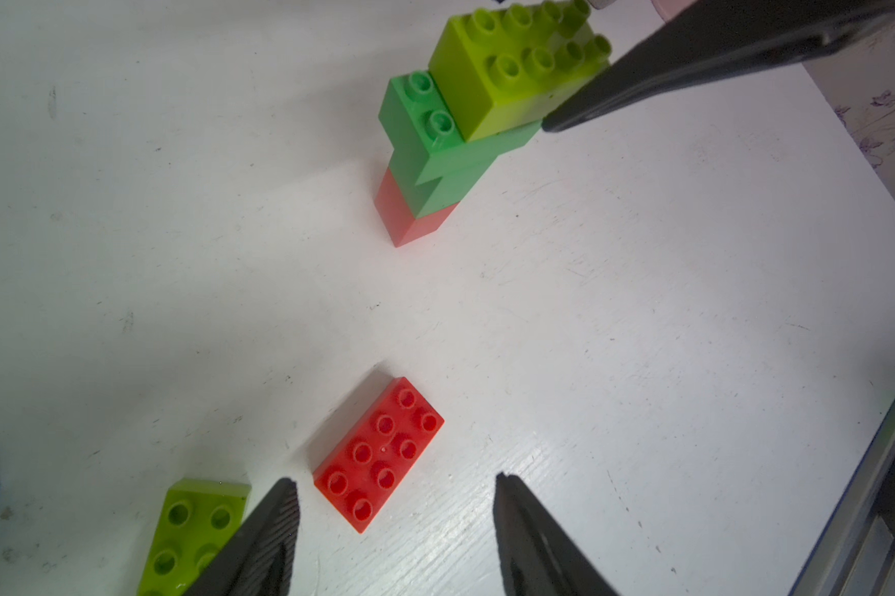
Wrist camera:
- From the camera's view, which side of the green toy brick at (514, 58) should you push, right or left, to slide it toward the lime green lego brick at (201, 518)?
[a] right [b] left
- [a] right
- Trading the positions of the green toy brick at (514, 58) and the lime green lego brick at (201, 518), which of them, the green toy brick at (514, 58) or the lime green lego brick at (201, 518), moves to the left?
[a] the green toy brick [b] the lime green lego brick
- [a] the green toy brick
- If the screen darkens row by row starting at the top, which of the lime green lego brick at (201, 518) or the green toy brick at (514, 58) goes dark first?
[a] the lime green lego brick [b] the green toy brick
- [b] the green toy brick
